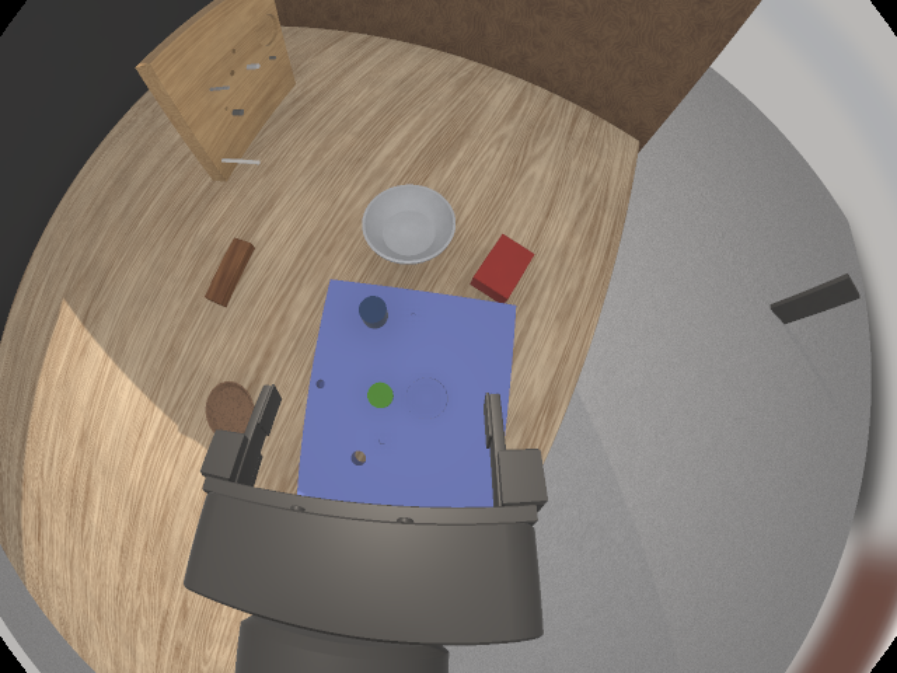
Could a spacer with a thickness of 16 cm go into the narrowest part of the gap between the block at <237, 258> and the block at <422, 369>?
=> no
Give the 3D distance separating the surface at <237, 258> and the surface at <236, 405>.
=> approximately 16 cm
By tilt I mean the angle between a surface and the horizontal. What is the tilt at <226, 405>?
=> approximately 0°
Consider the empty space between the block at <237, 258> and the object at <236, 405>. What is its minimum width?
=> approximately 8 cm
